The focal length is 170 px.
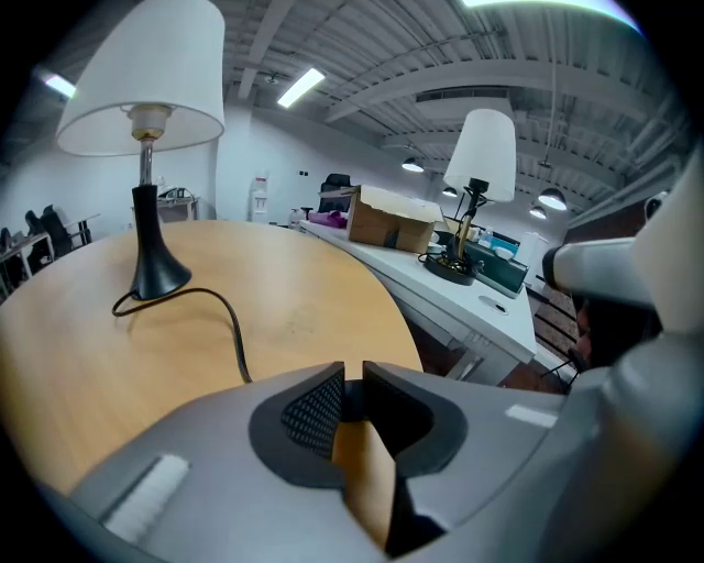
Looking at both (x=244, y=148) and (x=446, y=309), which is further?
(x=244, y=148)

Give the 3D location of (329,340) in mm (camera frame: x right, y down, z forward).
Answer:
(-21, 60, 158)

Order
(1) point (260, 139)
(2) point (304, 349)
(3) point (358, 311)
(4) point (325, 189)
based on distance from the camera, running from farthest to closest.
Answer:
(1) point (260, 139) → (4) point (325, 189) → (3) point (358, 311) → (2) point (304, 349)

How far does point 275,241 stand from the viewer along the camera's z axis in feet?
1.389

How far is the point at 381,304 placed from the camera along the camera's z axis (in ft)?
0.770

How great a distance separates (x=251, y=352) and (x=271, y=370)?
1.02 inches

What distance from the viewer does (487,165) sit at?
0.730 ft

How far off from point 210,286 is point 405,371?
25.2 centimetres

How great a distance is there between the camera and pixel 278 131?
103.79 inches

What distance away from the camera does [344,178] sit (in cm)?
208.5

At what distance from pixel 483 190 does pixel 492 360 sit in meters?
0.334

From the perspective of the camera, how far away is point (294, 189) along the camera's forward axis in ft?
11.558

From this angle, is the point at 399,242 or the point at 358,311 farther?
the point at 399,242

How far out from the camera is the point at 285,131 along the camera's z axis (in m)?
2.707

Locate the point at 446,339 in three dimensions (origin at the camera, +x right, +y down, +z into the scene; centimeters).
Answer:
(18.1, 11.3, 27.9)

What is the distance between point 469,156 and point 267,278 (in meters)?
0.436

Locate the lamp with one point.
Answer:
[142,72]

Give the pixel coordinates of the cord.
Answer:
[234,321]

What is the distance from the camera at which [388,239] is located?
0.476 meters
